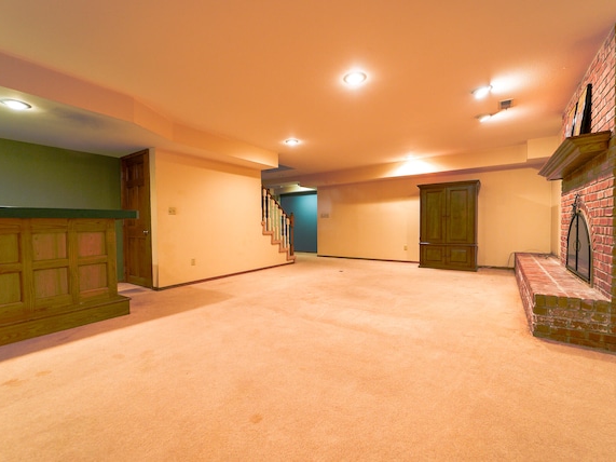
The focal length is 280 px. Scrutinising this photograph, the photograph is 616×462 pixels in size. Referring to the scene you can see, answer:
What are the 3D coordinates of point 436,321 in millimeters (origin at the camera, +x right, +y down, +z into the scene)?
(1339, 944, 3036)

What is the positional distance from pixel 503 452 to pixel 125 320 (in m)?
3.40

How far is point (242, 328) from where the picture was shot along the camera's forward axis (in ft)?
9.22

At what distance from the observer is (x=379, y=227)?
8081 mm

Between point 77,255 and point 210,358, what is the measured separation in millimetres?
2057

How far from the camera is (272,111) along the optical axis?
3857mm

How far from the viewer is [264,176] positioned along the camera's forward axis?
8.99 metres

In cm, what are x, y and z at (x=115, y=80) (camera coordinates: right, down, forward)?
(-200, -157, 289)

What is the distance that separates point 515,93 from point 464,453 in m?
3.88

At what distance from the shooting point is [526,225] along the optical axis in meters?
6.25

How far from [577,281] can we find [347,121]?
3.35 meters

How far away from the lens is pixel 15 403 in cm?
162

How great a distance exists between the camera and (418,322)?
118 inches

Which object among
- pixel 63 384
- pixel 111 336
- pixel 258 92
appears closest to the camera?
pixel 63 384

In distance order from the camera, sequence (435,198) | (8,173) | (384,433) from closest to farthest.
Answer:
(384,433), (8,173), (435,198)

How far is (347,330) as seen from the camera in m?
2.76

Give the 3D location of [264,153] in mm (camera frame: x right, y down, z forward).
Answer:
(-894, -1581, 5794)

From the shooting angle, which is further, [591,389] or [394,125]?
[394,125]

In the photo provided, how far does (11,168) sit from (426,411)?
19.5 feet

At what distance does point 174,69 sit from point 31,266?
2.36 meters

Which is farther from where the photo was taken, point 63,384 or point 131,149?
point 131,149

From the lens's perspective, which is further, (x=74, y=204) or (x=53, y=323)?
(x=74, y=204)

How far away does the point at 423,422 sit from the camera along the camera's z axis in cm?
149
